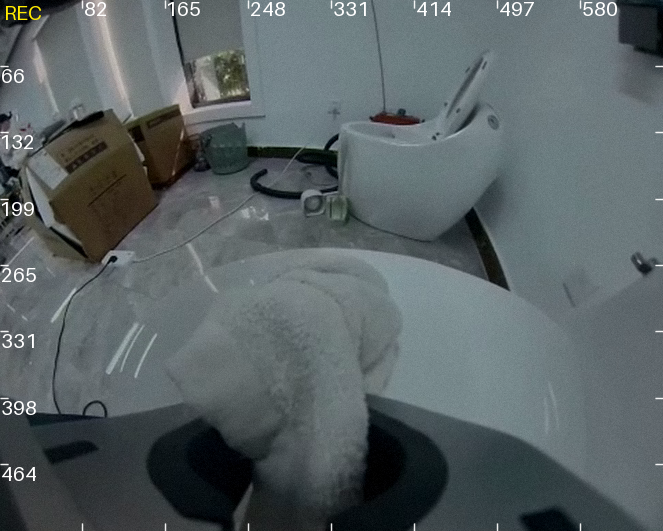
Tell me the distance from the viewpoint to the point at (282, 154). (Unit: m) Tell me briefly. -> Looking through the camera, the point at (282, 154) is about 1.55 metres away.
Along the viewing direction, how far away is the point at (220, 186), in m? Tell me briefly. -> The z-distance from the camera to the point at (220, 186) is 1.24 metres.
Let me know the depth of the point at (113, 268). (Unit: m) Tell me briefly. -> From where the picture was taken, the point at (113, 268) is about 0.70 metres away.
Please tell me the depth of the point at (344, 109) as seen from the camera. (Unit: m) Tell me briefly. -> The z-distance from the camera to the point at (344, 109) is 1.28 metres.
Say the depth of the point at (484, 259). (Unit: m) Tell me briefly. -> The point at (484, 259) lies at roughly 0.93 metres from the camera.
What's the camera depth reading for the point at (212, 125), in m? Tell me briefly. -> The point at (212, 125) has a depth from the camera of 1.41 metres.
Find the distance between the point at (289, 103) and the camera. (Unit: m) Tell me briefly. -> The z-distance from the camera to the point at (289, 103) is 1.29 metres.
